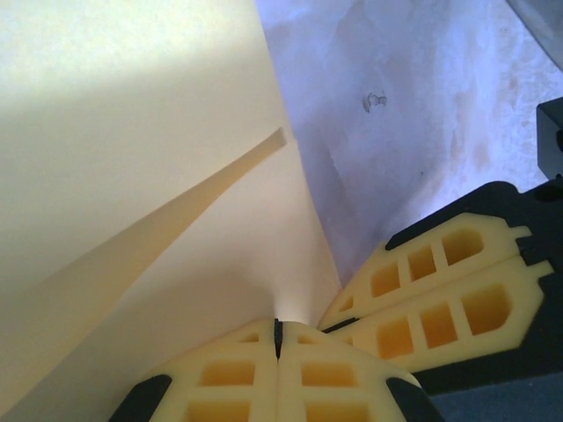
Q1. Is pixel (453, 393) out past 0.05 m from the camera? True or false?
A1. true

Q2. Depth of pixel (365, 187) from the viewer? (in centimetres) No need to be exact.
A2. Depth: 12 cm.

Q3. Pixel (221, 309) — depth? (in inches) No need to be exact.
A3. 3 in, roughly.

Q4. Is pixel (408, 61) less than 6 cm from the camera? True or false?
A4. false

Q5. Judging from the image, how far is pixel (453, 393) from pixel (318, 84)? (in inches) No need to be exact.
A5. Around 3 in, point to point.

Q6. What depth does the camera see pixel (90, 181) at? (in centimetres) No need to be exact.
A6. I'd say 6 cm.

